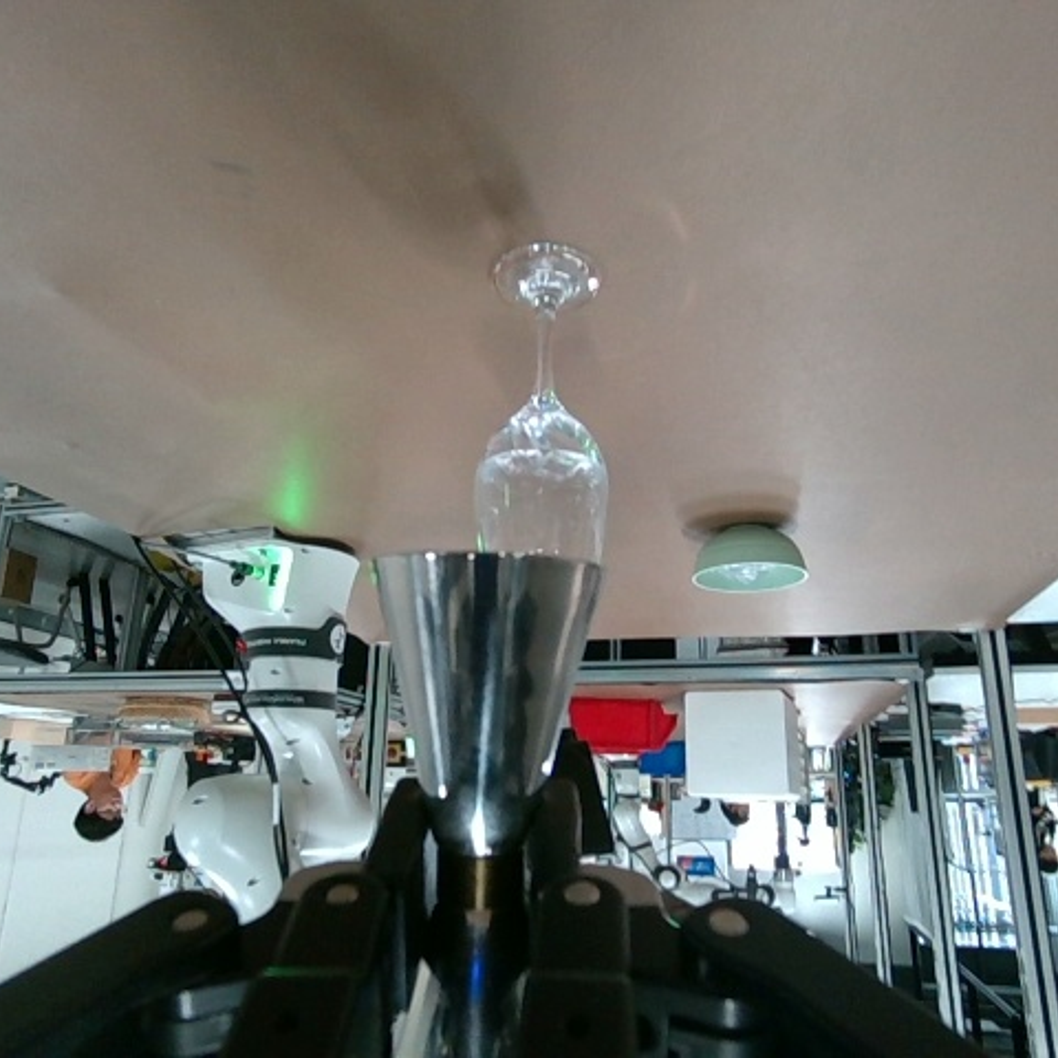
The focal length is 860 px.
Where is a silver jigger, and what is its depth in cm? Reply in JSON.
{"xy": [488, 629], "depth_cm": 13.4}
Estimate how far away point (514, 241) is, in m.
0.499
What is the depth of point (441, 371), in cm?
65.2
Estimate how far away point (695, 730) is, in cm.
244.3
